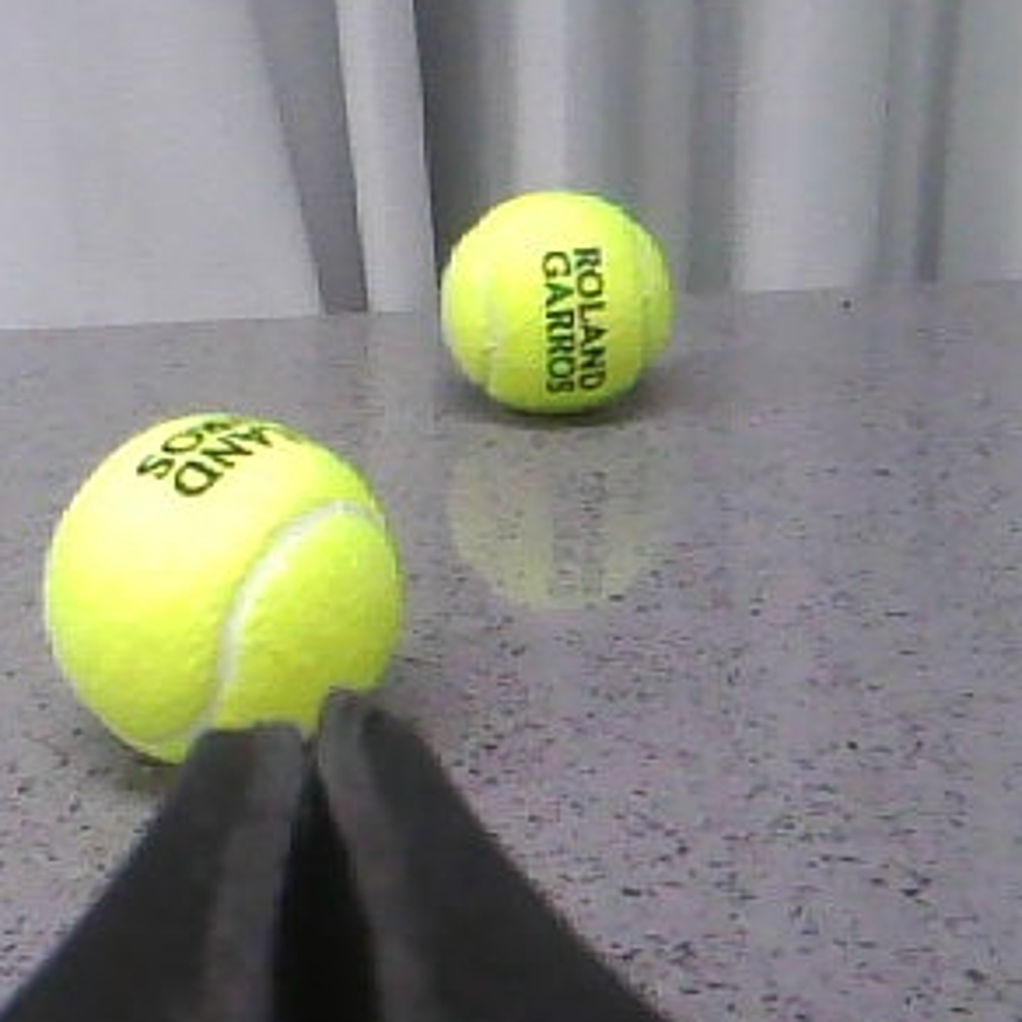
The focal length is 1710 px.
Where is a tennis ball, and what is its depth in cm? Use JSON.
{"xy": [218, 565], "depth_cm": 30.1}
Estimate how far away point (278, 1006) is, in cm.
8.9
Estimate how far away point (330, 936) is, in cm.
10.2
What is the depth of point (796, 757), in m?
0.32
